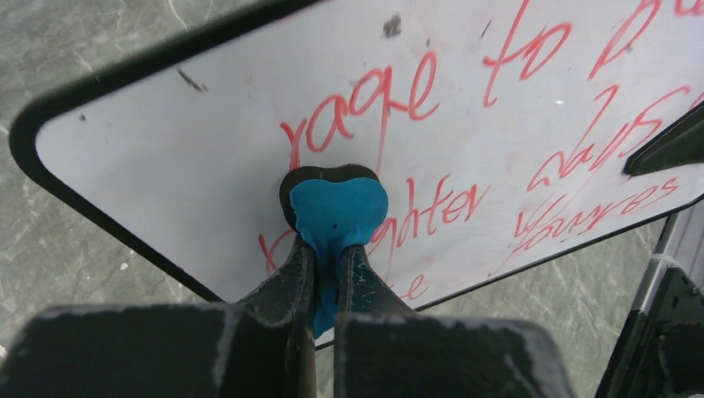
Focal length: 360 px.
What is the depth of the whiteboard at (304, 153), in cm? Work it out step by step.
Real size ~ 23.6 cm
Edges: (36, 153), (629, 153)
Size in the image = 629 - 36 = 593 px
Depth = focal length * real size / size in the image = 360 * 23.6 / 593 = 14.3 cm
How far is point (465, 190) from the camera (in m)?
0.16
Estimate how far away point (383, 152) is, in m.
0.13
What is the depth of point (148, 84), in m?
0.09
